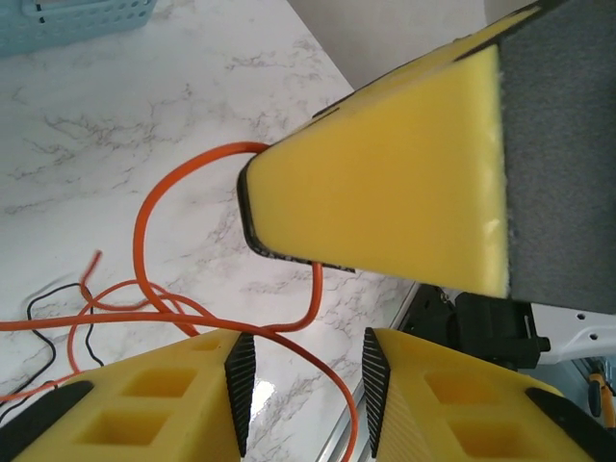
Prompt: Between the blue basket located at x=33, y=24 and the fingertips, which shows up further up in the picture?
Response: the blue basket located at x=33, y=24

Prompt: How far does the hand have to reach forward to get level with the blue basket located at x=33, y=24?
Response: 0.25 metres

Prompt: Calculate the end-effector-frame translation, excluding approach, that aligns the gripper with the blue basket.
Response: left 0.22 metres and up 0.07 metres

